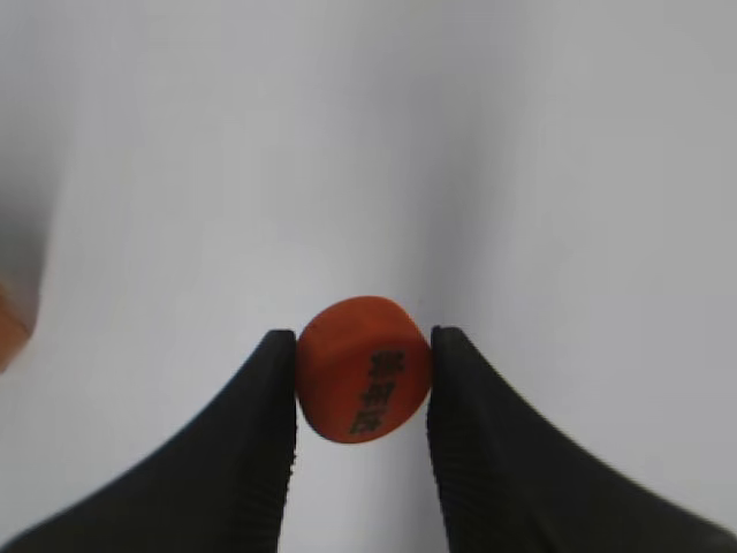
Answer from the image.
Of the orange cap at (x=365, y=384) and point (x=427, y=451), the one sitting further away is point (x=427, y=451).
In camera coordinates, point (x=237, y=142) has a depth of 34.6 centimetres.
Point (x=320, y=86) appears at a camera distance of 35.0 centimetres.
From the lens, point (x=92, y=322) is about 33.9 centimetres away.
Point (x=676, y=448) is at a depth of 36.8 centimetres.
